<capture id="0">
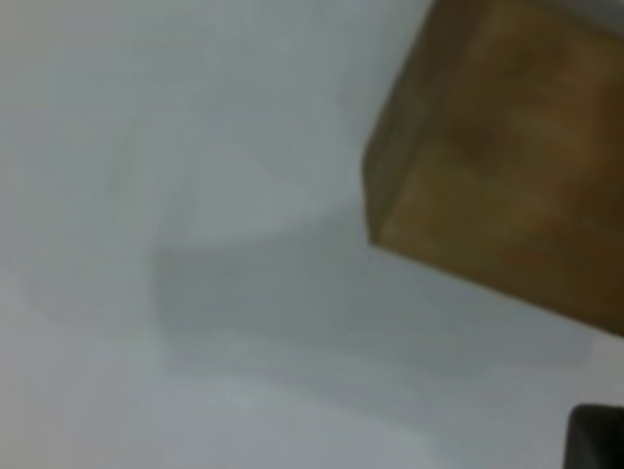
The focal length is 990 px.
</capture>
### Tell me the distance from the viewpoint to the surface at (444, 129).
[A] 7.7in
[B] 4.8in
B

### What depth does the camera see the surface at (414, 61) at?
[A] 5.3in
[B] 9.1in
A

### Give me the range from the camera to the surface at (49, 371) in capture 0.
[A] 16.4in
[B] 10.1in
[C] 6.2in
C

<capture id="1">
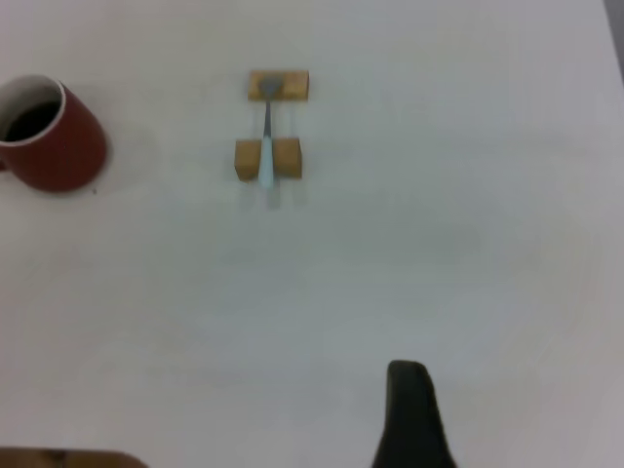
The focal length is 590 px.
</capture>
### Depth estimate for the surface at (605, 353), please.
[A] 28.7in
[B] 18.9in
B

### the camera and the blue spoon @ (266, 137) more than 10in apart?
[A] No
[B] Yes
B

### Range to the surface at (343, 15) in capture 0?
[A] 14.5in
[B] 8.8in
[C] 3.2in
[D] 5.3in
D

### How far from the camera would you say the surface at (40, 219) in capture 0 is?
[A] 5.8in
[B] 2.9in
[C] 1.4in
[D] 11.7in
A

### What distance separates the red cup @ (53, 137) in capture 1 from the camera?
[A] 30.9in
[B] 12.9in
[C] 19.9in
C

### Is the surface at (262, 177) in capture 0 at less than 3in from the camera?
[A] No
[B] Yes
A

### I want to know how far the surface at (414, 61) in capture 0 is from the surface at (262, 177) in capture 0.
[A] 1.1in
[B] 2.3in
A

